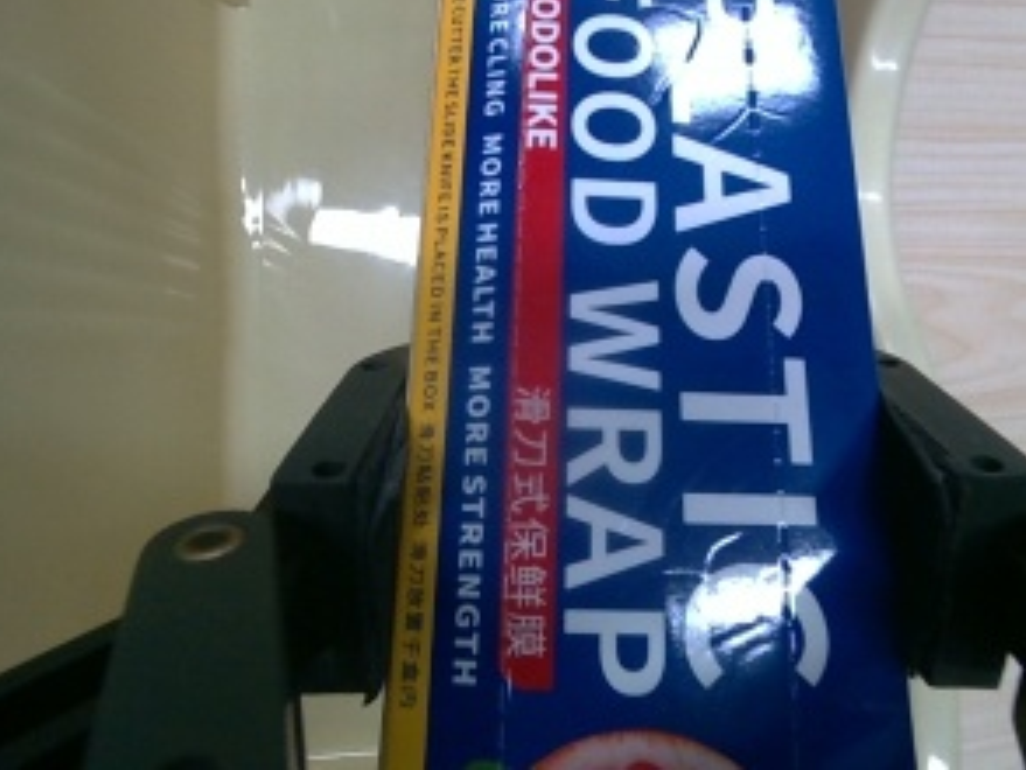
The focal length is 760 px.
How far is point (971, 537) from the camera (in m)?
0.073
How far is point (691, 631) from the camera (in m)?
0.078
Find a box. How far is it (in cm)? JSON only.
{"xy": [646, 621], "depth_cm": 7.8}
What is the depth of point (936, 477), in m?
0.076
